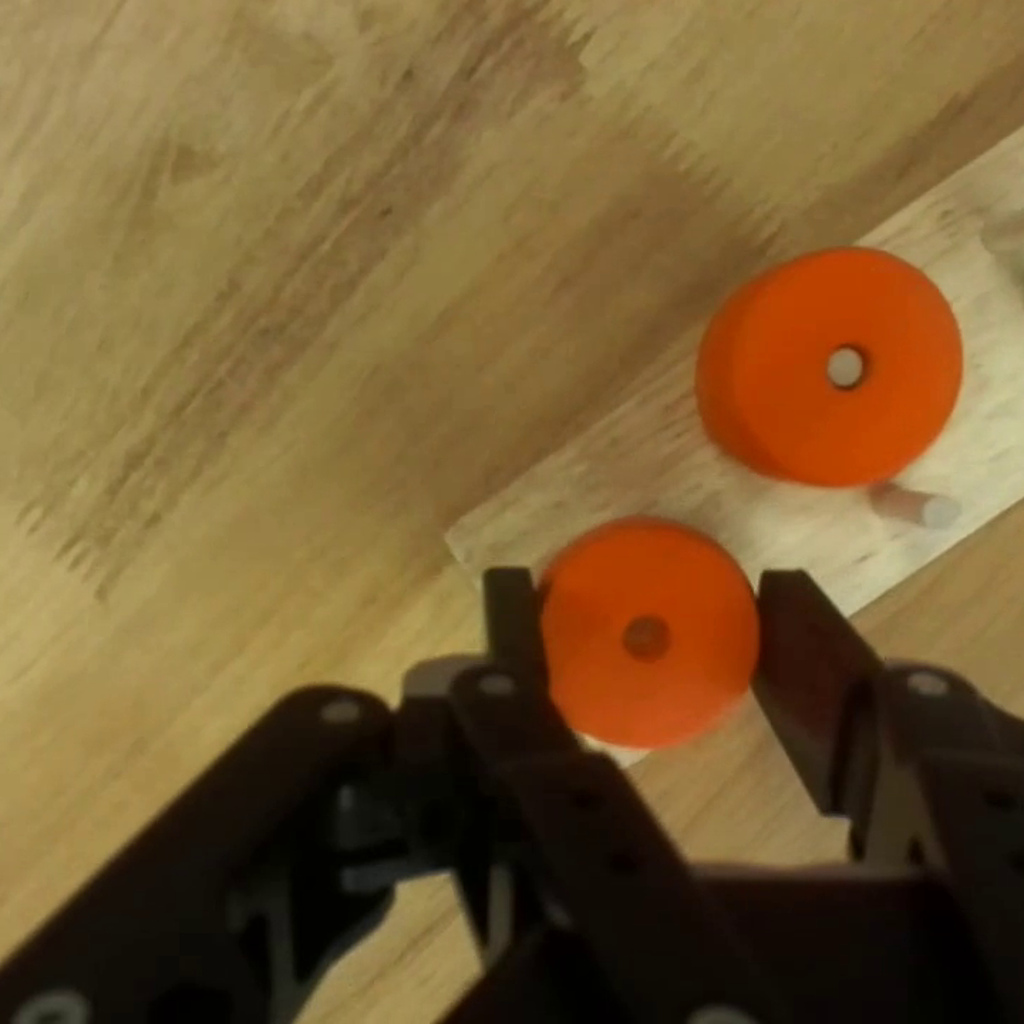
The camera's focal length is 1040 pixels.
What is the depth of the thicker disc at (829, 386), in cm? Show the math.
Physical size ≈ 3.5 cm
Endpoints: (829, 251), (829, 487)
Size in the image = 487 - 251 = 236 px
Depth = focal length × physical size / size in the image = 1040 × 3.5 / 236 = 15.4 cm
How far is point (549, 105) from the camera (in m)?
0.186
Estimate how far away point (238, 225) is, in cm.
18.7
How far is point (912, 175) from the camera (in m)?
0.187
